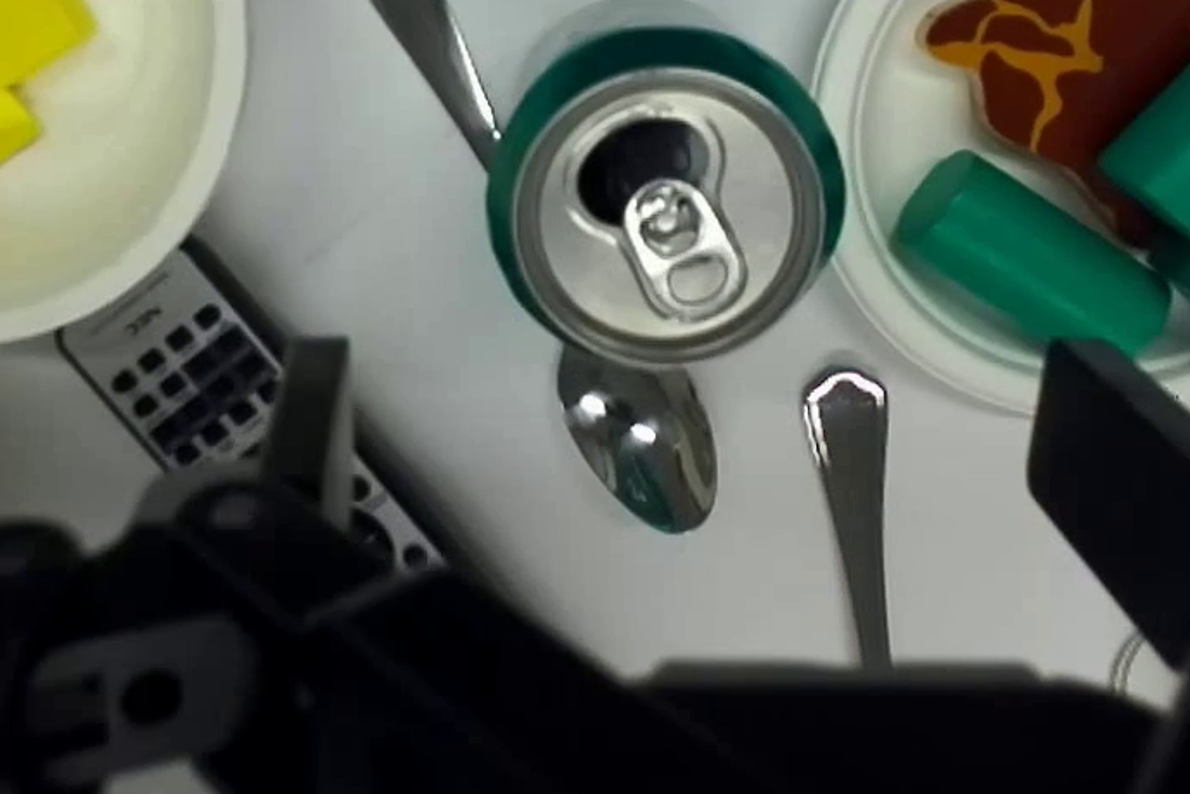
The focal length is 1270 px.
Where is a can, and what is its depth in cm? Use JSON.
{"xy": [668, 210], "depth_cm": 24.0}
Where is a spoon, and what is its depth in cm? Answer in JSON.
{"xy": [844, 400], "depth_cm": 33.9}
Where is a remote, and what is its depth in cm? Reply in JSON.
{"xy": [175, 353], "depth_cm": 34.1}
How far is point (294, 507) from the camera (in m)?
0.116
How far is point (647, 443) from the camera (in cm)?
33.5
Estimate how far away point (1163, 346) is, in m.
0.328
